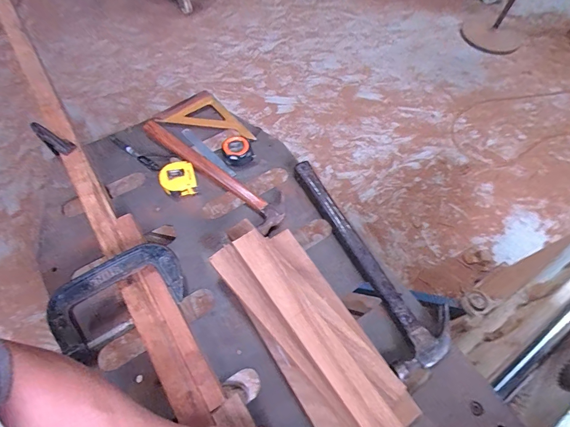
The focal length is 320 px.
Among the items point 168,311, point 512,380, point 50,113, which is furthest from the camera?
point 50,113

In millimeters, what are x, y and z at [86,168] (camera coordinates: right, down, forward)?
(-383, -87, 620)

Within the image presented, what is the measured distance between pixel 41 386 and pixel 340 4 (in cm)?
261.0

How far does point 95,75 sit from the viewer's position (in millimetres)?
2108

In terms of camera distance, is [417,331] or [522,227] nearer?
[417,331]

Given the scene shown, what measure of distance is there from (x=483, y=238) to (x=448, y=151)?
1.683 ft

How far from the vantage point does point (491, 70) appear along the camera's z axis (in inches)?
81.00

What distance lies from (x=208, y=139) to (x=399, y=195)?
115.8 cm

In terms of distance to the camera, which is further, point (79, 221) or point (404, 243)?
point (404, 243)

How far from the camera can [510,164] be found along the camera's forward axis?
5.592ft

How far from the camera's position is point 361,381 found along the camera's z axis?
39.5cm

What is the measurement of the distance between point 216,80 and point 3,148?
4.166 feet

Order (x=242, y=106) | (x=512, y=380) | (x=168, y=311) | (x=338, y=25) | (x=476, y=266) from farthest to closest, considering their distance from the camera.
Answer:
(x=338, y=25), (x=242, y=106), (x=476, y=266), (x=512, y=380), (x=168, y=311)

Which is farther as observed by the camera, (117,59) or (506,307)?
(117,59)

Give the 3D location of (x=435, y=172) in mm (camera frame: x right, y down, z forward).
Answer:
(777, -210, 1660)

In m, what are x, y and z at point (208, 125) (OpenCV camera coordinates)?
(-0.172, -0.200, 0.725)

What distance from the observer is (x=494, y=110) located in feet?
6.107

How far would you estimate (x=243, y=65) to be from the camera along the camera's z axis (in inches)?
79.25

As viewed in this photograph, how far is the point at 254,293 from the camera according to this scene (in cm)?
47.3

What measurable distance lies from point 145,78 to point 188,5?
2.235ft

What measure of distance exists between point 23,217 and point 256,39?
5.481 ft

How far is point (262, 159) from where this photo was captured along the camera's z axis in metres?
0.683

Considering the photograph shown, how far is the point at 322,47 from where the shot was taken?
2.113 meters
